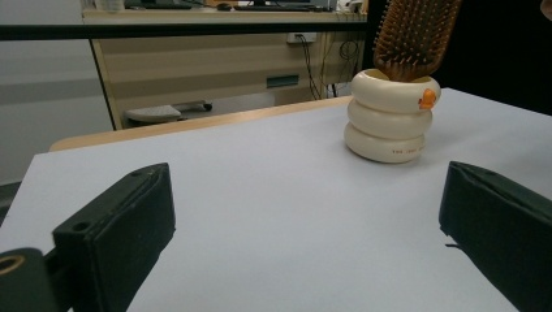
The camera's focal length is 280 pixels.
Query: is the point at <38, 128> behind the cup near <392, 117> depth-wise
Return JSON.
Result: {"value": true}
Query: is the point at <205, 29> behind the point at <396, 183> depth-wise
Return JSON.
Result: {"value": true}
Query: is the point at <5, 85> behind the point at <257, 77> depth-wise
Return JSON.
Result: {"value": false}
